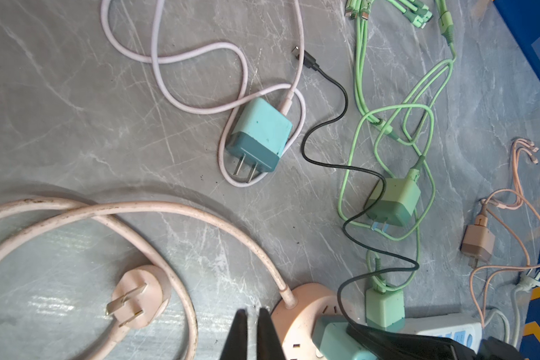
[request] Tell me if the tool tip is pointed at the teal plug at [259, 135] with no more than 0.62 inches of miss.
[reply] No
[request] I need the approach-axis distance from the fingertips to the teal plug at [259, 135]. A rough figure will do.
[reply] 5 inches
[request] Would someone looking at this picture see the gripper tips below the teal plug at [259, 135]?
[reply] Yes
